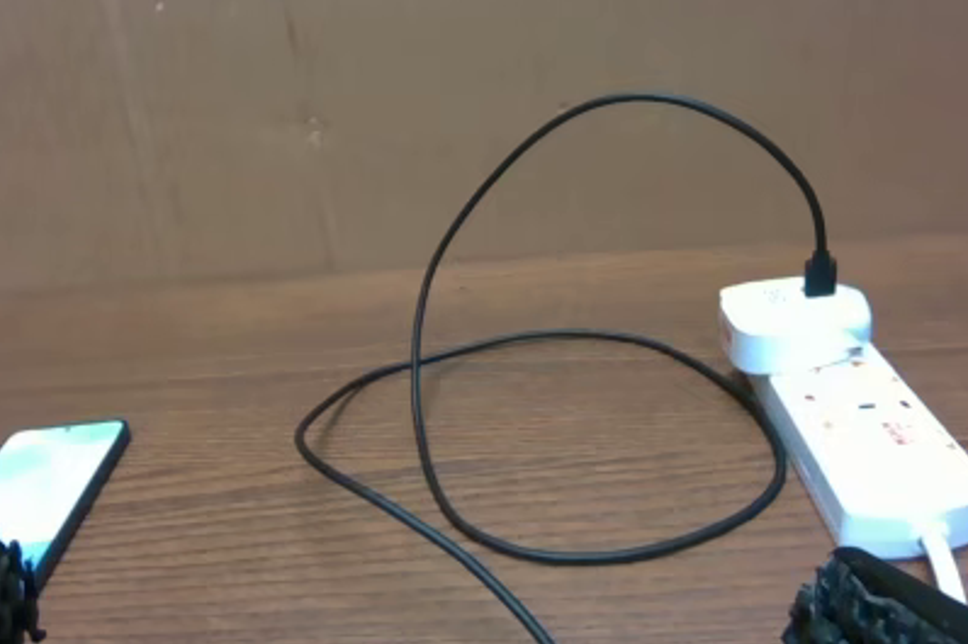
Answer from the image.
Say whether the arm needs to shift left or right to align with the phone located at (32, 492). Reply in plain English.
Left, that's it.
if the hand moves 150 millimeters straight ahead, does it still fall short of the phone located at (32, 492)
yes
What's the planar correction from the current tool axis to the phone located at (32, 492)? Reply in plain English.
Shift 212 millimeters to the left and 194 millimeters down.
